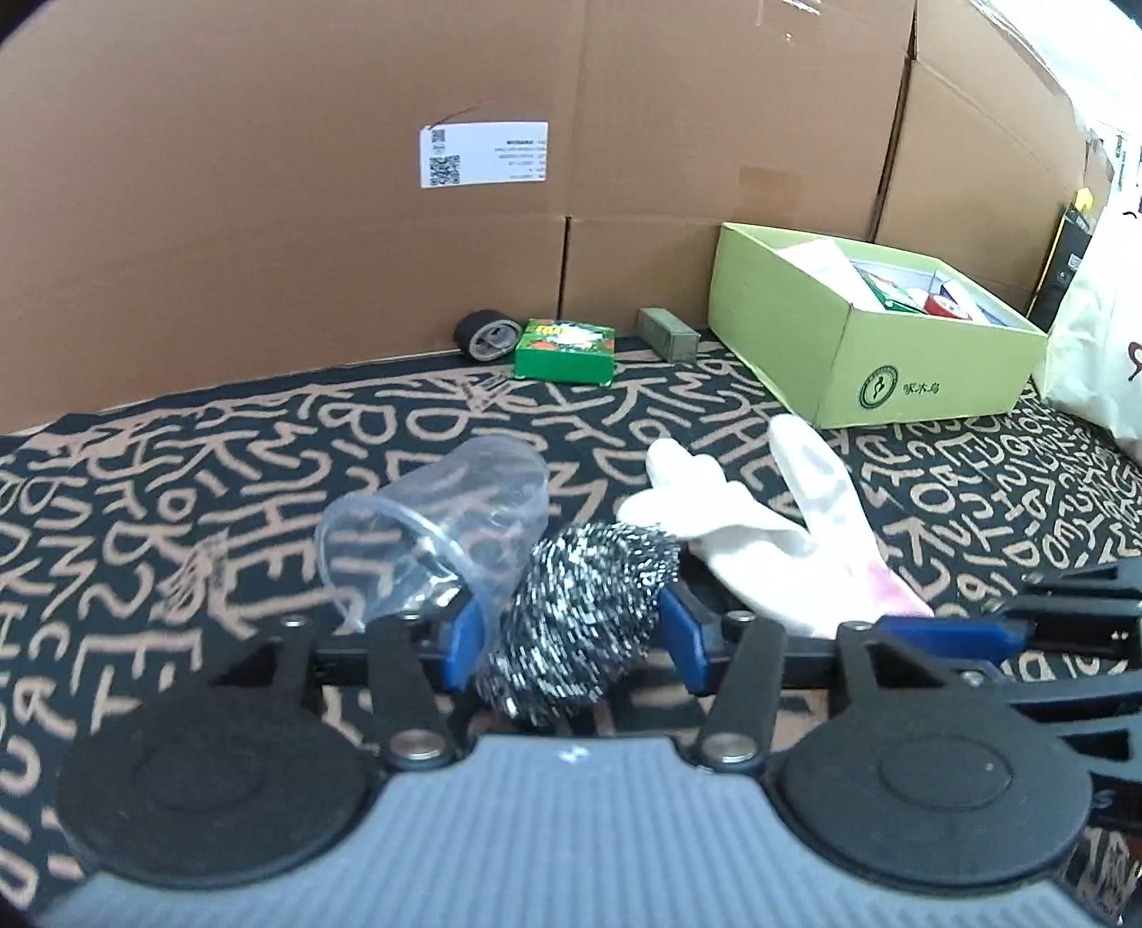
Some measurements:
> Planning a pinch grasp: is the green packet at x=561, y=352 narrower than the 3 cm finger gap? Return a boolean.
False
> Compare the depth of the black tape roll and the patterned cloth; which is closer to the camera?
The patterned cloth.
